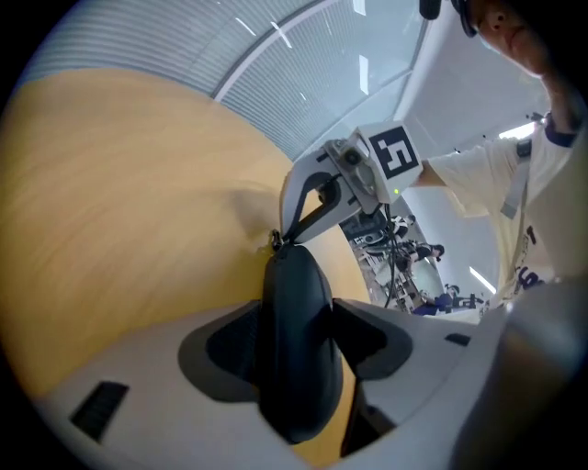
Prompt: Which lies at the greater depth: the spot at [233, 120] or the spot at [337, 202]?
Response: spot at [233, 120]

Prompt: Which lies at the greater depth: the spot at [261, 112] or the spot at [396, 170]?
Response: spot at [261, 112]

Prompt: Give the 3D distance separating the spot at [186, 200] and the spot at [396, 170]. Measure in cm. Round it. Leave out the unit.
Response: 23

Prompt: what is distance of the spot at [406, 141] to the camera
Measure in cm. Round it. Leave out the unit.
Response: 12

